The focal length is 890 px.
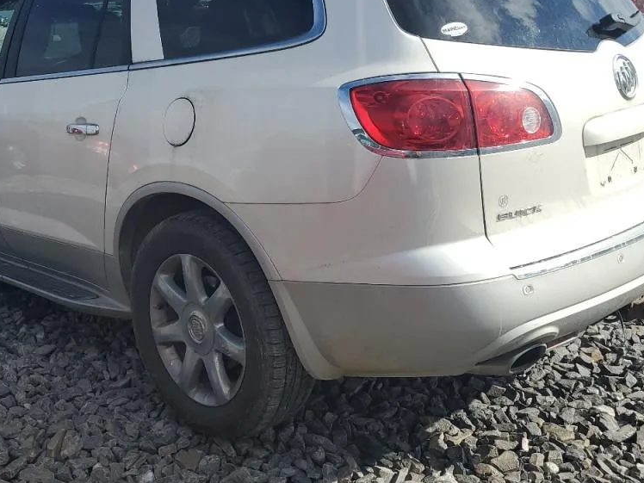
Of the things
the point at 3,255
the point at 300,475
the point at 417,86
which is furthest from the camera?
the point at 3,255

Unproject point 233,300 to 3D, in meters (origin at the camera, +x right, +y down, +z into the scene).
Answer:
(-0.31, 0.20, 3.09)

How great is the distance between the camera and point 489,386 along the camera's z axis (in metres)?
3.77

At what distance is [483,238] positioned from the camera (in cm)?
272

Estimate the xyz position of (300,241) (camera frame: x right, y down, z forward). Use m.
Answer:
(-0.07, 0.00, 2.84)

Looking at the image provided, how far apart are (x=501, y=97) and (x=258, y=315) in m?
1.05

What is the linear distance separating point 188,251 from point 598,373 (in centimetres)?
181

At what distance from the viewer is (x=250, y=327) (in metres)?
3.04

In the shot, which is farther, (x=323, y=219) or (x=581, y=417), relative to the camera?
(x=581, y=417)

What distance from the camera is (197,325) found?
10.8 ft

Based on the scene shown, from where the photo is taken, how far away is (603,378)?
3805mm

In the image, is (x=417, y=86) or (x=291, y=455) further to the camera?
(x=291, y=455)

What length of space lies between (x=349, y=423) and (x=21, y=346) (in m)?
1.79

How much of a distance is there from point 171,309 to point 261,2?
3.99 feet

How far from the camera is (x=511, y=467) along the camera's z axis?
320 centimetres

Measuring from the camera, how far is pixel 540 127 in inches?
110

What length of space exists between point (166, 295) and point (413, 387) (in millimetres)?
1113

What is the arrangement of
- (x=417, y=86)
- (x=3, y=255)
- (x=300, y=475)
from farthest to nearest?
(x=3, y=255), (x=300, y=475), (x=417, y=86)

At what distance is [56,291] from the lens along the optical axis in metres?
3.94

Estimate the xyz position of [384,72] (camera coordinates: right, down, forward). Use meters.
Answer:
(0.19, -0.51, 2.69)

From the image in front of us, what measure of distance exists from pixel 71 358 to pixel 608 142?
2.57 meters

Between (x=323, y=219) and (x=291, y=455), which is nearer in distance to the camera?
(x=323, y=219)

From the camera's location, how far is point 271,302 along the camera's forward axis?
3009mm
